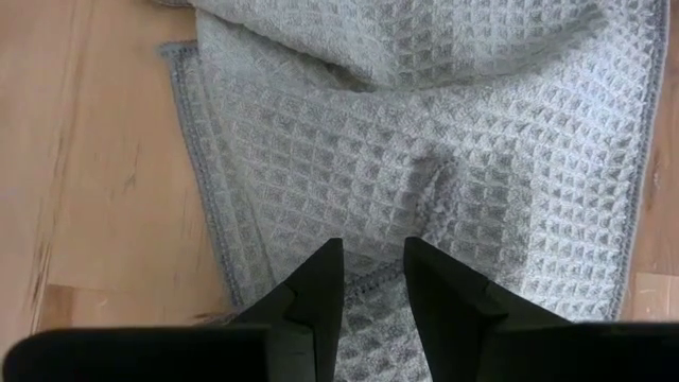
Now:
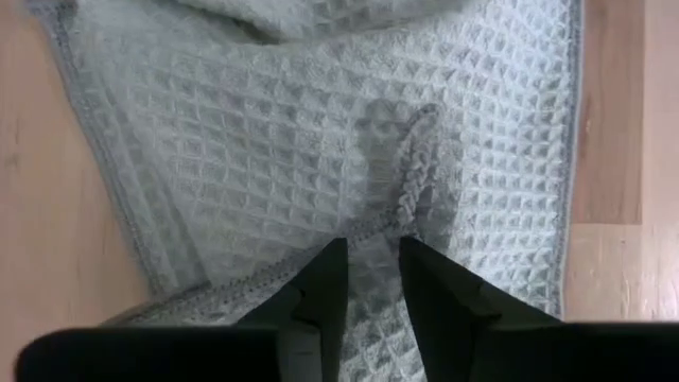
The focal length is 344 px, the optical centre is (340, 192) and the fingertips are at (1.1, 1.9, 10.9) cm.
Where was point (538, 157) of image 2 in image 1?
[603, 210]
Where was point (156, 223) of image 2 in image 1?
[242, 241]
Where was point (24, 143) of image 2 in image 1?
[141, 166]
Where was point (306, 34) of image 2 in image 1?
[390, 81]
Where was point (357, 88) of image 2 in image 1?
[440, 135]
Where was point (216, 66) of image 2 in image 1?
[319, 108]
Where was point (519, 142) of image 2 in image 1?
[586, 194]
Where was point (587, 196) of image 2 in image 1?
[652, 248]
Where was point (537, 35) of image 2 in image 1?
[615, 95]
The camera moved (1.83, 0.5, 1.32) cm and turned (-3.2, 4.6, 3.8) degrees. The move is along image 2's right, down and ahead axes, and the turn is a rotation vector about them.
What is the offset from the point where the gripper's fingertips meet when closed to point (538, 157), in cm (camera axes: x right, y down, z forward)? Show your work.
Same point in image 1: (603, 210)
Lens distortion: small, but the parallax is too slight for a reliable depth
Depth ≈ 12.8 cm
Right of the camera = (x - centre x) × depth / focal length = (538 - 340) × 12.8 / 344 = 7.4 cm
Down from the camera = (y - centre y) × depth / focal length = (157 - 192) × 12.8 / 344 = -1.3 cm
Offset = (right, down, depth) - fingertips = (7.4, -1.3, 12.8) - (1.1, 1.9, 10.9) = (6.3, -3.2, 1.9) cm
Between the fingers? no
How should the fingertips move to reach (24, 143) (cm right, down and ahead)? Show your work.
Same point in image 1: (141, 166)
Lens distortion: small
Without the rotation = (141, 166) rotated by (3.2, -4.6, -3.8) degrees = (99, 160)
Shift in x = 99 - 24 = 75 px
Pixels from centre = 99 - 340 = -241 px
Depth = (focal length × move right - pixels from centre × move ahead) / shift = (344 × 1.83 - (-241) × 1.32) / 75 = (629.52 - (-318.12)) / 75 = 947.64 / 75 = 12.6 cm
Right of the camera = (x - centre x) × depth / focal length = (24 - 340) × 12.6 / 344 = -11.6 cm
Down from the camera = (y - centre y) × depth / focal length = (143 - 192) × 12.6 / 344 = -1.8 cm
Offset = (right, down, depth) - fingertips = (-11.6, -1.8, 12.6) - (1.1, 1.9, 10.9) = (-12.7, -3.7, 1.7) cm
Between the fingers? no
